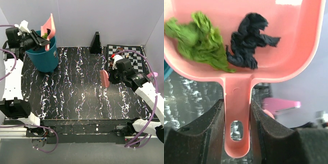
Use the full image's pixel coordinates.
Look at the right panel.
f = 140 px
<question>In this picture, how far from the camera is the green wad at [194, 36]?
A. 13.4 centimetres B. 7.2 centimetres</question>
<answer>A.</answer>
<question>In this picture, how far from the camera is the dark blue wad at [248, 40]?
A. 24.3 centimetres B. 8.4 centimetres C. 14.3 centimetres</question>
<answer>C.</answer>
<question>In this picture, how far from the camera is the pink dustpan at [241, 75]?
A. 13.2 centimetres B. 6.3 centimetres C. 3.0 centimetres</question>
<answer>A.</answer>
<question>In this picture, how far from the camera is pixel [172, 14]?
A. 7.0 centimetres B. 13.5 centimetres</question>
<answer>B.</answer>
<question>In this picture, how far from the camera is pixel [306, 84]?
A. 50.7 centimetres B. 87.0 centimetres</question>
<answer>B.</answer>
